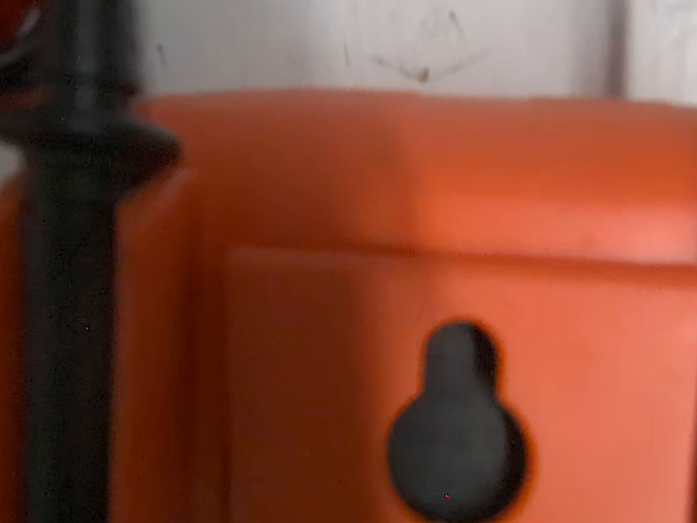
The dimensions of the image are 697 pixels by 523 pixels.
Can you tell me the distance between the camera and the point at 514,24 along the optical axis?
8.4cm

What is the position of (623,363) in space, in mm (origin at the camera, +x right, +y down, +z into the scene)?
(23, 8, 52)

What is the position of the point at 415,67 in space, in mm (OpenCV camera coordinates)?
(9, -22, 87)

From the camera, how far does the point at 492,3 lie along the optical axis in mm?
84

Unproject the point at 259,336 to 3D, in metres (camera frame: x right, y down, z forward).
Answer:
(-0.007, 0.006, 0.058)

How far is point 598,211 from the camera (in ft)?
0.176

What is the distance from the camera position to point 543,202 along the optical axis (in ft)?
0.179

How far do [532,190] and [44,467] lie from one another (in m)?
0.043

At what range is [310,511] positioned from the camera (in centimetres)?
5.7

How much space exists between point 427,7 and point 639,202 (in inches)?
1.69

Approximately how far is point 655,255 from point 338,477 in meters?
0.032

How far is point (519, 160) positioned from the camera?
0.056 meters

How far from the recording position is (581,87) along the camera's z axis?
8.3 centimetres

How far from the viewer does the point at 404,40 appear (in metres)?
0.087

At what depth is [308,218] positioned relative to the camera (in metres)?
0.058

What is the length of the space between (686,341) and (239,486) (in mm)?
39

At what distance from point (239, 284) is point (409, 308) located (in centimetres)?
1.4
